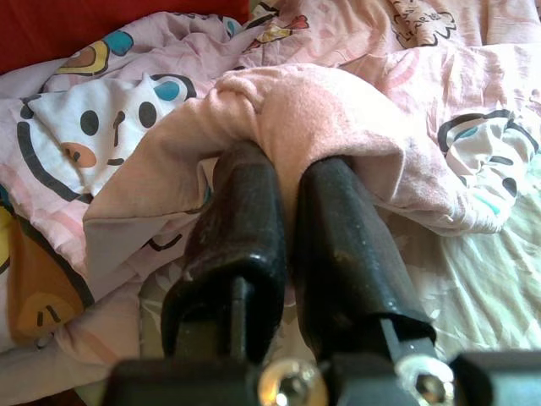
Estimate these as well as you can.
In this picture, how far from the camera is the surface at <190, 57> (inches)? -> 19 inches
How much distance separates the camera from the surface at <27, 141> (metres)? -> 0.28 metres
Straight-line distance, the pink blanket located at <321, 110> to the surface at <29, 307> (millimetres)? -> 307 millimetres
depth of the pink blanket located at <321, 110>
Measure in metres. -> 0.08 metres
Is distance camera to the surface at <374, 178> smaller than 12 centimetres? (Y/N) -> Y
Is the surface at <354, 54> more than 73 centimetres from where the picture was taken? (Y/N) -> N
